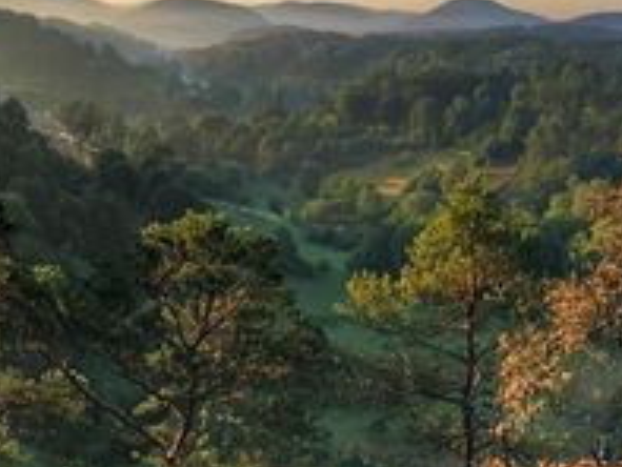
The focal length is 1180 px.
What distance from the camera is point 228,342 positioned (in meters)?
22.7

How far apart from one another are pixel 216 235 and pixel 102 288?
115 inches

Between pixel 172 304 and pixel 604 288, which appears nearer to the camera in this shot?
pixel 604 288

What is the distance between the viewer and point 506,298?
71.0 feet

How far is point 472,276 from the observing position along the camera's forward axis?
69.6 feet

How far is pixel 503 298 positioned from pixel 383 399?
3389mm

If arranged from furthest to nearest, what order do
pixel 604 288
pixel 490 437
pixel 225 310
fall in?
pixel 225 310 > pixel 490 437 > pixel 604 288

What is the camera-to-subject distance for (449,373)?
24812 millimetres

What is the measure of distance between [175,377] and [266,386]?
1833mm

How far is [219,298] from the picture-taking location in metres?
22.5

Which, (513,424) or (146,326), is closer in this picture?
(513,424)

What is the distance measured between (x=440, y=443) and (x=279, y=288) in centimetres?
426

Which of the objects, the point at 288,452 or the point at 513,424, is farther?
the point at 288,452

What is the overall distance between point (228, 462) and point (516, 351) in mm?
9678

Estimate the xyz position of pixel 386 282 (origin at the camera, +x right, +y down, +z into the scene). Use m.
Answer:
(1.53, 0.97, 23.59)

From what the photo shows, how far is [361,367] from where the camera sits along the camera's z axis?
24842 millimetres

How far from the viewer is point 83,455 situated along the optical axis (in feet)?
88.4

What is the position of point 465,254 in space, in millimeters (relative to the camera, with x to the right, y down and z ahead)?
(2768, 358, 21016)

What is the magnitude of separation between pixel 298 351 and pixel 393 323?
6.54ft

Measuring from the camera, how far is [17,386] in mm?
22398

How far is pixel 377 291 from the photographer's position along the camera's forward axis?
2355 centimetres

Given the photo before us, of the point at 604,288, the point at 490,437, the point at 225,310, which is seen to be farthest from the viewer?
the point at 225,310

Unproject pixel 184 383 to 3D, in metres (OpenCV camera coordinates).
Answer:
(-2.46, 2.92, 23.22)
